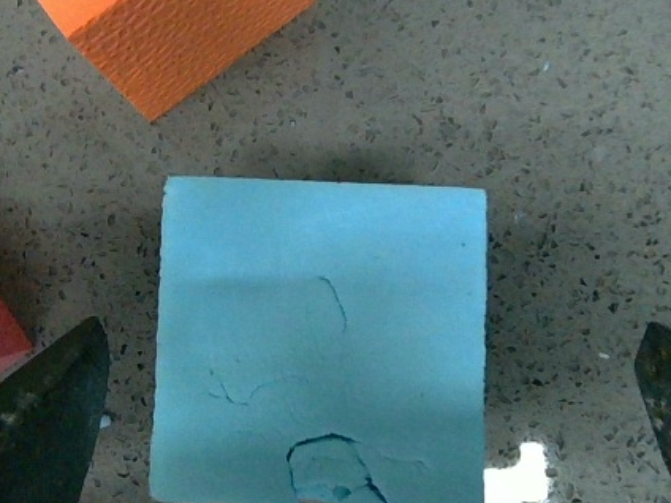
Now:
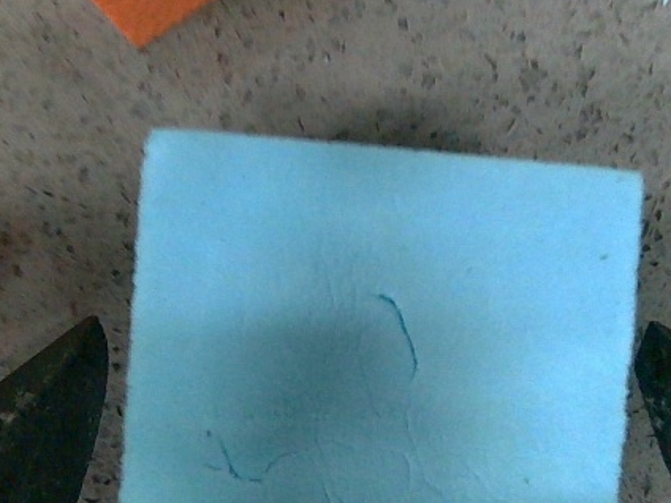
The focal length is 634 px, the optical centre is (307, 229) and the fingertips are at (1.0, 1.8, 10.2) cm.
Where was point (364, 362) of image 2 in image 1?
[311, 322]
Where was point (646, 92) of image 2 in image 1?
[536, 136]
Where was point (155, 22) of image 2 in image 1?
[164, 103]
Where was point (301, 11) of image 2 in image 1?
[272, 89]
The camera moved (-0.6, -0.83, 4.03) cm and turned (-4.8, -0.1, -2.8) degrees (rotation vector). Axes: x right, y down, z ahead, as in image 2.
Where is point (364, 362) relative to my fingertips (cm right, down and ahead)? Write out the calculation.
Same point in image 1: (311, 322)
Lens distortion: small
Corrected for the turn = (311, 322) rotated by (4.8, 0.1, 2.8) degrees = (309, 268)
Shift in y = 268 - 362 = -94 px
Pixels from centre = 268 - 229 = 39 px
Depth = (focal length · move down - pixels from centre · move ahead) / shift = (634 · (-0.83) - 39 · 4.03) / (-94) = (-526.22 - 157.17) / (-94) = -683.39 / (-94) = 7.3 cm
Right of the camera = (x - centre x) · depth / focal length = (364 - 307) · 7.3 / 634 = 0.7 cm
Down from the camera = (y - centre y) · depth / focal length = (362 - 229) · 7.3 / 634 = 1.5 cm
Offset = (right, down, depth) - fingertips = (0.7, 1.5, 7.3) - (1.0, 1.8, 10.2) = (-0.3, -0.3, -2.9) cm
Between the fingers? maybe
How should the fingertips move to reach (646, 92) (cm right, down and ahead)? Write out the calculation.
Same point in image 1: (536, 136)
Lens distortion: small
Corrected for the turn = (536, 136) rotated by (4.8, 0.1, 2.8) degrees = (546, 92)
Shift in x = 546 - 646 = -100 px
Pixels from centre = 546 - 307 = 239 px
Depth = (focal length · move right - pixels from centre · move ahead) / shift = (634 · (-0.6) - 239 · 4.03) / (-100) = (-380.4 - 963.17) / (-100) = -1343.57 / (-100) = 13.4 cm
Right of the camera = (x - centre x) · depth / focal length = (646 - 307) · 13.4 / 634 = 7.2 cm
Down from the camera = (y - centre y) · depth / focal length = (92 - 229) · 13.4 / 634 = -2.9 cm
Offset = (right, down, depth) - fingertips = (7.2, -2.9, 13.4) - (1.0, 1.8, 10.2) = (6.2, -4.7, 3.2) cm
Between the fingers? no
